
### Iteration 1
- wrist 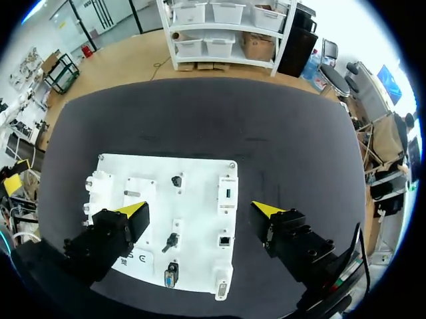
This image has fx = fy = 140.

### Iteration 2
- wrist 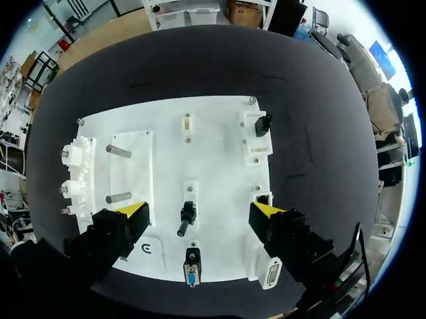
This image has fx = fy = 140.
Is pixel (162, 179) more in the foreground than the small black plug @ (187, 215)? No
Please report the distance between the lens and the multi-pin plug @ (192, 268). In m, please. 0.102 meters
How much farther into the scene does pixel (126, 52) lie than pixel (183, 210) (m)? 0.082 meters
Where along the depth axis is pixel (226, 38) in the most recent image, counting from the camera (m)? 0.206 meters
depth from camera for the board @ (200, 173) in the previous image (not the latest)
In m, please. 0.237 meters
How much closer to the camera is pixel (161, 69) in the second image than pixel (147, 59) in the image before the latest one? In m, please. 1.193 meters
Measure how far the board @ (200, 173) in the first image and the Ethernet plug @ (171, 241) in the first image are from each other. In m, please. 0.121 meters
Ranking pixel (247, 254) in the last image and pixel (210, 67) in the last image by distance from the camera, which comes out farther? Pixel (210, 67) in the last image
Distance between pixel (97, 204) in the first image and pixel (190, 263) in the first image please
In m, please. 0.211 meters
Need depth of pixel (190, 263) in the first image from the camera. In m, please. 0.186 meters
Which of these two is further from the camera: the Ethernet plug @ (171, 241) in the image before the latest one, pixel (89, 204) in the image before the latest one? Pixel (89, 204) in the image before the latest one
